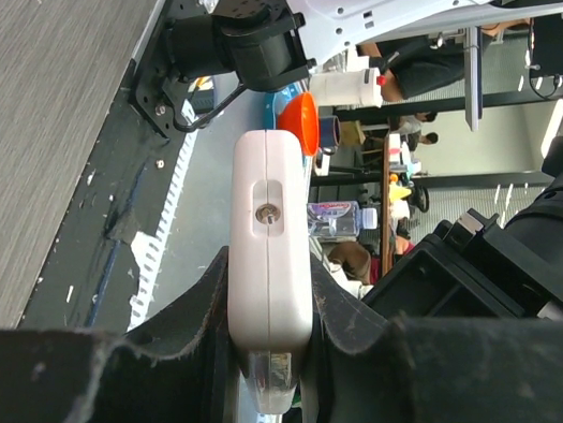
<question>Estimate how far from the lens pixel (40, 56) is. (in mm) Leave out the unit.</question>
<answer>299</answer>
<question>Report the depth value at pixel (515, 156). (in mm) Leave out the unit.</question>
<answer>4250</answer>
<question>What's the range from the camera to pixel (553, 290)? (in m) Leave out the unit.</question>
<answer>0.161</answer>
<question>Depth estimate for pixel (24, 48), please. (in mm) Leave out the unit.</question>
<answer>287</answer>
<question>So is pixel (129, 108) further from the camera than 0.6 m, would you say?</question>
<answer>No</answer>
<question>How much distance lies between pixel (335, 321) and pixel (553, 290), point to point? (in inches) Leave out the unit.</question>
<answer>4.8</answer>
